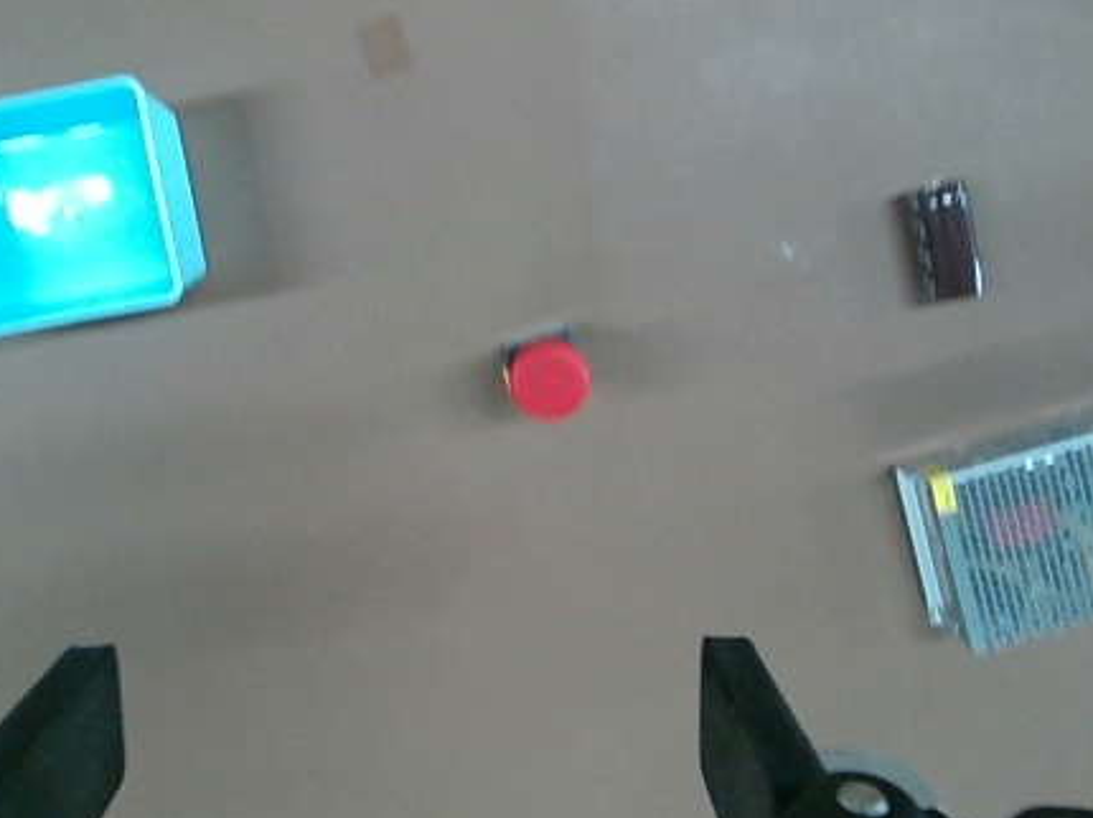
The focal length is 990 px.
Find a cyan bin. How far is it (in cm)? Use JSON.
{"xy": [26, 209], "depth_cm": 54.2}
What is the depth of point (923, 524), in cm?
54.0
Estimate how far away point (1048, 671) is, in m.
0.56
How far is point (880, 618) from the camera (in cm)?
56.0
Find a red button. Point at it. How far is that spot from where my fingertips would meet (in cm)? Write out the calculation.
Where the fingertips would meet: at (416, 665), depth ≈ 16.4 cm
Red button: at (547, 379), depth ≈ 47.3 cm
Ahead = object depth − fingertip depth = 47.3 − 16.4 = 30.9 cm
Right of the fingertips ≈ 4.4 cm
Down from the fingertips ≈ -2.1 cm
Distance = √(ahead² + right² + down²) = √(30.9² + 4.4² + (-2.1)²) = 31.3 cm
